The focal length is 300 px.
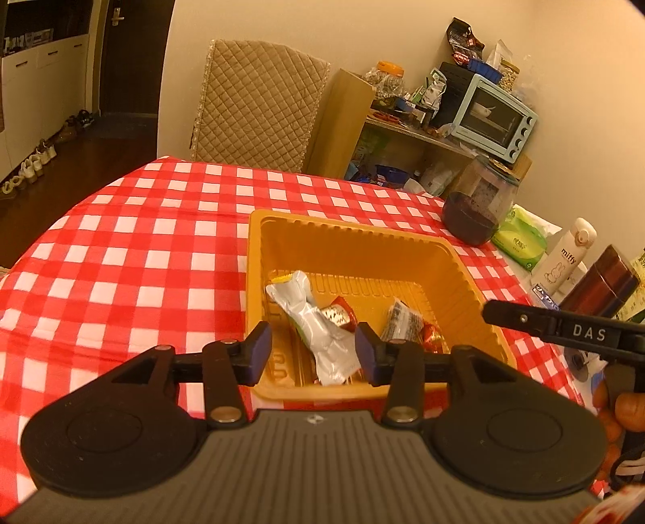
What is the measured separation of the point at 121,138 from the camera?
2001 mm

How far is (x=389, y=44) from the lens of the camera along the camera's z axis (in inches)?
40.89

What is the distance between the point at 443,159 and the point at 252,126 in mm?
862

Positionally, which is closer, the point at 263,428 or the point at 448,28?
the point at 263,428

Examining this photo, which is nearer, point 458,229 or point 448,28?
point 458,229

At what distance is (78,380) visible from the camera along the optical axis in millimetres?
183

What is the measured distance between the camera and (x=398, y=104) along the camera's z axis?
1006 mm

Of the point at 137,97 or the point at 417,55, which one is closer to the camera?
the point at 417,55

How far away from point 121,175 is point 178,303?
73.83 inches

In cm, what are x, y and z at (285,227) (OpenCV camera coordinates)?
(-3.2, -3.1, 33.5)

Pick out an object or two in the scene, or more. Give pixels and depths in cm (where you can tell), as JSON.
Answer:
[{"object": "white bottle", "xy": [566, 258], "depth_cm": 44.1}, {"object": "green tissue pack", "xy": [522, 240], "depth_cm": 56.2}, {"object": "brown flask", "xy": [602, 284]}, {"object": "dark jar", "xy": [477, 209], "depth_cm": 49.9}, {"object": "orange tray", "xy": [463, 282], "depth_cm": 34.5}, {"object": "table", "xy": [133, 258], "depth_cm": 30.2}]

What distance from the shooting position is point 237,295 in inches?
12.21

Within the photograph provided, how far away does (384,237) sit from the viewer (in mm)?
366

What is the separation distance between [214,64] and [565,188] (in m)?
1.442

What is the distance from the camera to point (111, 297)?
0.842 ft

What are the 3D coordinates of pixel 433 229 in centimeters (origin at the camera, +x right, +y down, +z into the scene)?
(22.7, -4.9, 54.3)

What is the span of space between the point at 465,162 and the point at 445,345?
1085 mm

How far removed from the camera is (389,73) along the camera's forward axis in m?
1.000
